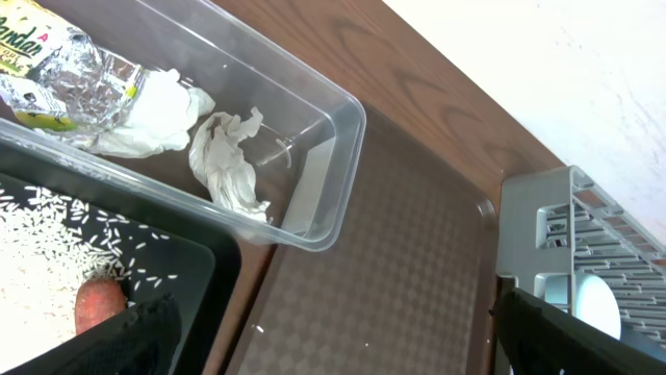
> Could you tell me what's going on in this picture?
A gripper hovers over a wooden surface with a clear tub of crumpled wrappers and tissue, a black tray holding white grains and a reddish object, a brown checkered mat, and a grey slatted rack.
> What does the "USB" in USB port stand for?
Universal Serial Bus
> how much deeper in the frame is point x=415, y=15 than point x=381, y=276
11.8cm
> quick q: the silvery packet at x=62, y=68 under 10cm from the cam? Return a boolean.
false
> In this picture, how far from the camera is the point at x=99, y=302?
21.2cm
> Please determine how far apart the silvery packet at x=62, y=68 and point x=381, y=276 are.
33.0cm
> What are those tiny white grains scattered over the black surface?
They look like grains of rice.
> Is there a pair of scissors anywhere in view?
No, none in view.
